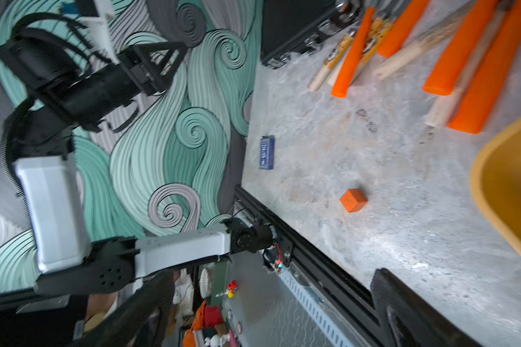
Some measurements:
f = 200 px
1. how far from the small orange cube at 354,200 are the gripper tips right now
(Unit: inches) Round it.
12 inches.
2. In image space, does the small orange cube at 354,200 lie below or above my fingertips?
In the camera image, the small orange cube at 354,200 is above the fingertips.
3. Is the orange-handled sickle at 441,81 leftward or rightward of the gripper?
Right.
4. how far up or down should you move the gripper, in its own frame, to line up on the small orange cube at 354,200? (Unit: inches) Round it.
Shift 5 inches down.
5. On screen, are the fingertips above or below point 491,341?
In the photo, the fingertips are above point 491,341.
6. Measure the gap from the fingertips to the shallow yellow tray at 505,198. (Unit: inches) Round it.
10 inches.
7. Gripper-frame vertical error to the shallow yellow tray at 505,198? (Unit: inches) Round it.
Down: 1 inch.
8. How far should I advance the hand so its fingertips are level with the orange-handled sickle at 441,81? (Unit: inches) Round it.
8 inches.
